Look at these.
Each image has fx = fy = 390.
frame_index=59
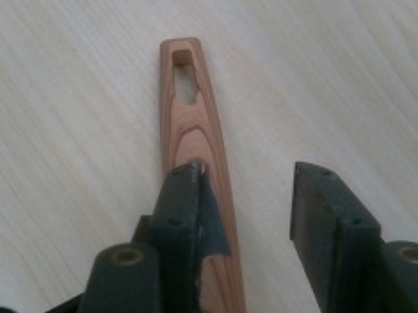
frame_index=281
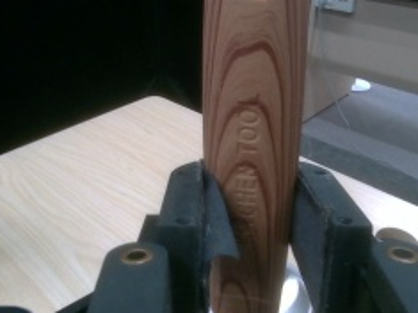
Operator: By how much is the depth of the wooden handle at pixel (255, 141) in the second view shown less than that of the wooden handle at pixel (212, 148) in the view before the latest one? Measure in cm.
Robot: 5.2 centimeters.
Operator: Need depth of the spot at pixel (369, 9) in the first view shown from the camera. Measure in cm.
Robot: 16.5 centimeters.
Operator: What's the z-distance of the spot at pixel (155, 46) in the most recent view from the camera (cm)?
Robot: 147.2 centimeters.
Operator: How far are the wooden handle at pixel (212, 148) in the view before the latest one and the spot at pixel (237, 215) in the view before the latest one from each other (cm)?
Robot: 2.8 centimeters.
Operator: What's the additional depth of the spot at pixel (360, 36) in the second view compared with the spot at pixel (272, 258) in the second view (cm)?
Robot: 138.0 centimeters.
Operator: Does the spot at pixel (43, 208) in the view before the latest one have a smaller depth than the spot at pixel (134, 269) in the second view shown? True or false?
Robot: False.
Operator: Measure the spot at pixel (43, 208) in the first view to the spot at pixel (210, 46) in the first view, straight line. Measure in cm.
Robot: 9.2 centimeters.
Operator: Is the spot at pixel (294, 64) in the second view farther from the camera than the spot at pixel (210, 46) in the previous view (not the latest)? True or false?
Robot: False.
